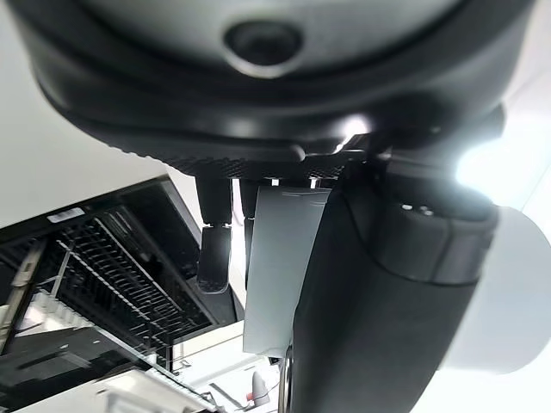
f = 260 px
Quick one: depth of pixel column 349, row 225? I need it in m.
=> 0.062 meters
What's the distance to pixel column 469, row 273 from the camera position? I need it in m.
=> 0.057 meters
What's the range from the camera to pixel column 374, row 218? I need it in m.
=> 0.055 meters
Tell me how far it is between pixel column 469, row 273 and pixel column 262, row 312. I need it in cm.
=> 7.5 centimeters
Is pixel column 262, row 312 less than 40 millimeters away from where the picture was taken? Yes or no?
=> no
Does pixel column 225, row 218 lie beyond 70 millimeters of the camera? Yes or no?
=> yes
